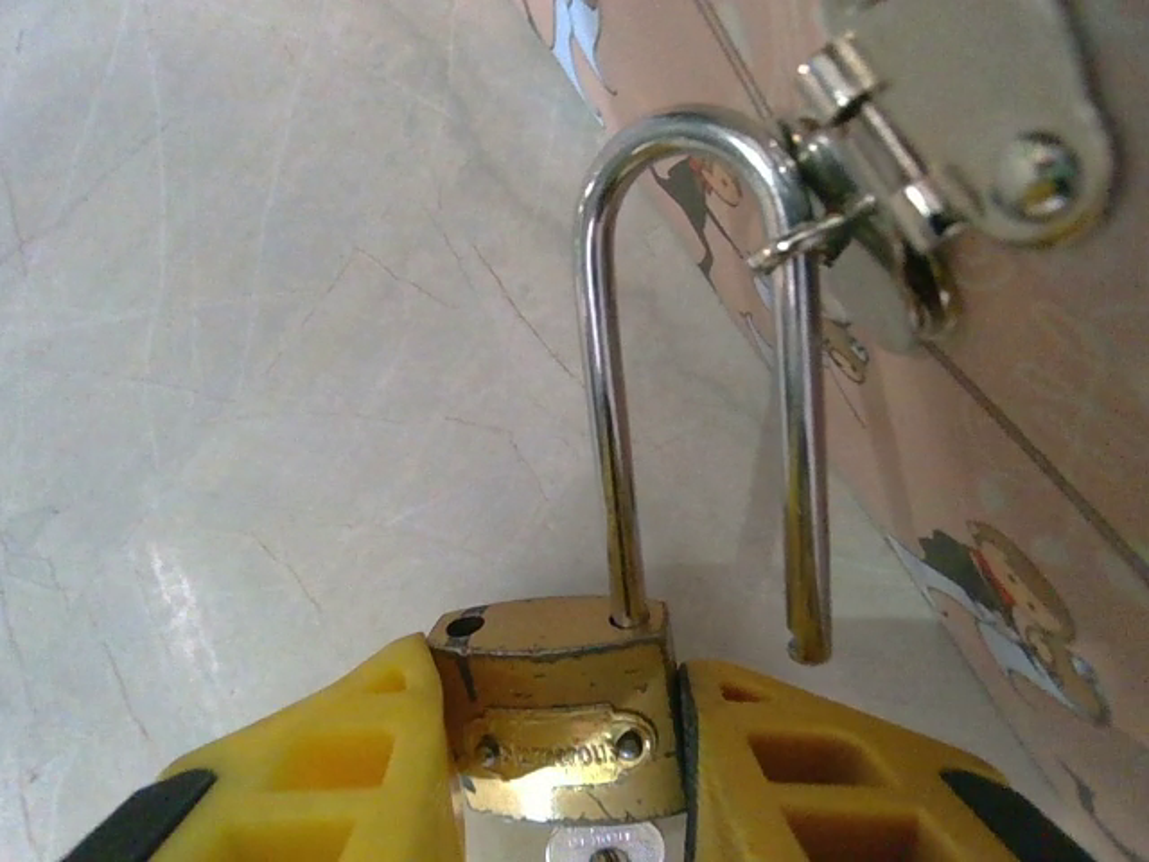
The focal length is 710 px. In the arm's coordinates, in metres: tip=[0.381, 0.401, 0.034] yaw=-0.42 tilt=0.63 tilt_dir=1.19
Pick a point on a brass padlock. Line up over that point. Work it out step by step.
Brass padlock: pixel (553, 674)
Spot straight below the gripper: (577, 699)
Gap right in the picture: about -0.003 m
Gap up in the picture: about 0.004 m
Picture right, in the arm's axes = (cos(yaw), sin(yaw)) = (cos(-0.42), sin(-0.42)) = (0.913, -0.408)
Picture up, in the arm's axes = (-sin(yaw), cos(yaw)) = (0.408, 0.913)
Move = gap right * picture right + gap up * picture up = -0.003 * (0.913, -0.408) + 0.004 * (0.408, 0.913) = (-0.001, 0.005) m
Target = tip + move = (0.381, 0.401) + (-0.001, 0.005) = (0.380, 0.406) m
Length of the move = sqrt((-0.001)^2 + 0.005^2) = 0.005 m
Lined up before the move (within 0.02 m)? 0.005 < 0.02, so yes
